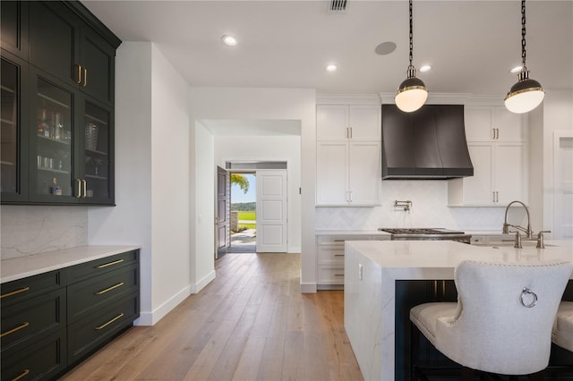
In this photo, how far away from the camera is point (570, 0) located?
218 cm

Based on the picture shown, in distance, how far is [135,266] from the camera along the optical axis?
2602mm

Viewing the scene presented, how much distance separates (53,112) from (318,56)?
8.31 feet

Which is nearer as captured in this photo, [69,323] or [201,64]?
[69,323]

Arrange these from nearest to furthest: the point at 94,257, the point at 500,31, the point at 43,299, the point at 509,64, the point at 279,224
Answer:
the point at 43,299 → the point at 94,257 → the point at 500,31 → the point at 509,64 → the point at 279,224

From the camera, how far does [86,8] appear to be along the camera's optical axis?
88.8 inches

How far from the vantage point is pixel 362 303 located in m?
1.81

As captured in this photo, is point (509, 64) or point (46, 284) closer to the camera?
point (46, 284)

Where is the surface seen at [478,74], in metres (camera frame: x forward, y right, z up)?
(3.42, 2.49, 1.51)

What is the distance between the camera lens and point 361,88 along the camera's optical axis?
3.83m

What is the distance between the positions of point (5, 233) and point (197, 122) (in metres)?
2.43

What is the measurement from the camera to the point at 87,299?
2.03 meters

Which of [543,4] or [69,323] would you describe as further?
[543,4]

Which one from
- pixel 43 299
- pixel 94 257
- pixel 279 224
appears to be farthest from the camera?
pixel 279 224

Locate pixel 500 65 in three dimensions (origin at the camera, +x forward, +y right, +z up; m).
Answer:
(3.19, 2.60, 1.51)

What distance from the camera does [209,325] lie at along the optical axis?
266 cm

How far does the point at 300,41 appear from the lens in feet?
8.90

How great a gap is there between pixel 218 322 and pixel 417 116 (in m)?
3.81

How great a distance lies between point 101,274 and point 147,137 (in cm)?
134

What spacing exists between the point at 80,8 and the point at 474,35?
3.61 meters

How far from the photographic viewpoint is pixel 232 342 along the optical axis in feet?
7.69

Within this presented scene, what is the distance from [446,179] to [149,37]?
4470 mm

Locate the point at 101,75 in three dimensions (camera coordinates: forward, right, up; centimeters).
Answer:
(251, -176, 110)
